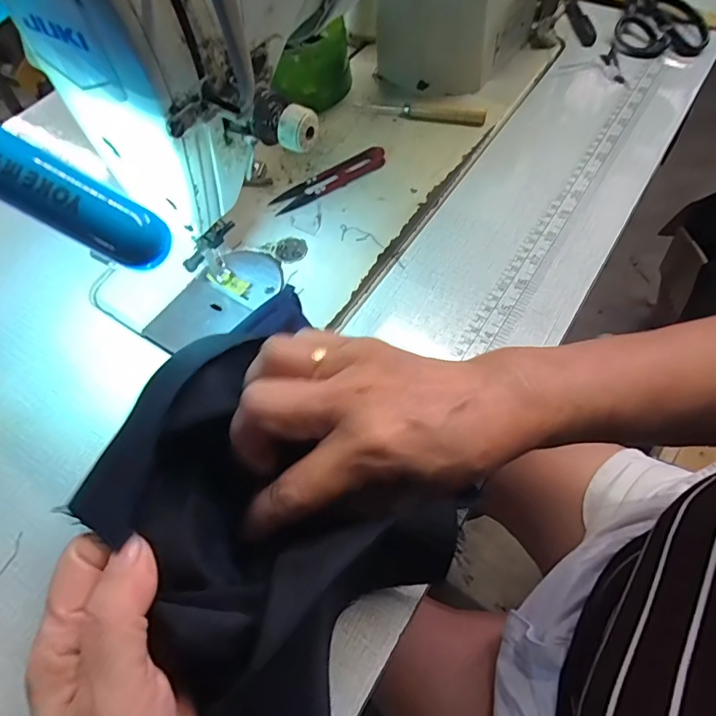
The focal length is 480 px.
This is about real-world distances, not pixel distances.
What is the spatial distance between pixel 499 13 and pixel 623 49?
0.484ft

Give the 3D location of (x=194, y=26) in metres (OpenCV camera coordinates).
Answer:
(-0.064, -0.130, 0.190)

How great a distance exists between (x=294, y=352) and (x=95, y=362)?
0.646ft

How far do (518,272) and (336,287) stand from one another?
0.416 feet

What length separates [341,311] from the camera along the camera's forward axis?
33.1 cm

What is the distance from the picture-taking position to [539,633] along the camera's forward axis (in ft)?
1.312

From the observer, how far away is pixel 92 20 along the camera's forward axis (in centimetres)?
16.8

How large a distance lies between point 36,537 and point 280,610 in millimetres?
170

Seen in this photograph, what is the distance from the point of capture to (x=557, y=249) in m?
0.346

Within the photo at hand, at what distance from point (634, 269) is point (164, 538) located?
56.55 inches

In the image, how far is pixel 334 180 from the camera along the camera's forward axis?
391 millimetres

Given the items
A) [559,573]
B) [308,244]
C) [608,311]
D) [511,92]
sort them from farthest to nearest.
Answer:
1. [608,311]
2. [511,92]
3. [559,573]
4. [308,244]

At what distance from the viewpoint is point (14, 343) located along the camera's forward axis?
1.090ft

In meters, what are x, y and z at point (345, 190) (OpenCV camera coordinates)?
(-0.010, -0.134, 0.387)

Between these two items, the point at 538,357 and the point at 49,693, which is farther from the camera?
the point at 538,357

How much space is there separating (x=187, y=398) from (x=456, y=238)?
0.790ft

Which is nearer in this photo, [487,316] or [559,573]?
[487,316]

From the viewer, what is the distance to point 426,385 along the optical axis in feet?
0.687

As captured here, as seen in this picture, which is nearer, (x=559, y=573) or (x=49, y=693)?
(x=49, y=693)

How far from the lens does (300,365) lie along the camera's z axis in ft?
0.638

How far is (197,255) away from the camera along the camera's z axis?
32.2 centimetres

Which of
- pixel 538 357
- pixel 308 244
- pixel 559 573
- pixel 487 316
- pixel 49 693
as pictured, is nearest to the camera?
pixel 49 693

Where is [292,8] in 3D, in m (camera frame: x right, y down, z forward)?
(-0.031, -0.165, 0.228)
